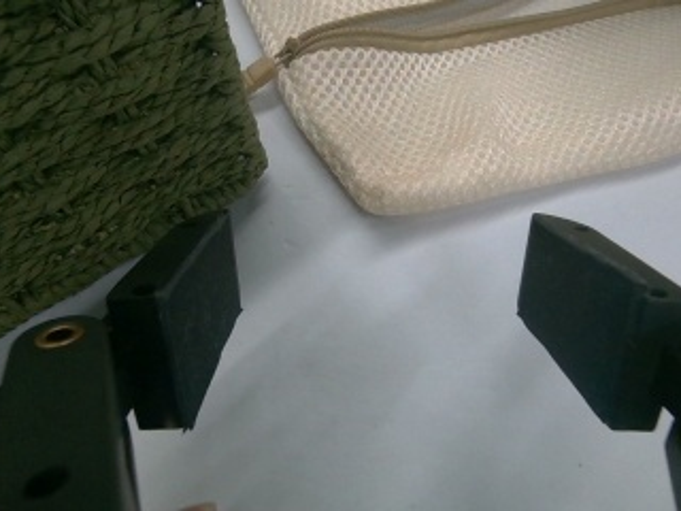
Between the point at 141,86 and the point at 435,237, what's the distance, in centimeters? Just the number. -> 9.2
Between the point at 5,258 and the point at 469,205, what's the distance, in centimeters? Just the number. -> 13.2
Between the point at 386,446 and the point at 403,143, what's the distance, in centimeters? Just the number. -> 9.6
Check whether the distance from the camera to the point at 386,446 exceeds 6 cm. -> Yes.
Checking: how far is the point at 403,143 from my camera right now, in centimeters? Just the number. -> 15.7
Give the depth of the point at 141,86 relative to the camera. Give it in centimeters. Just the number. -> 10.2
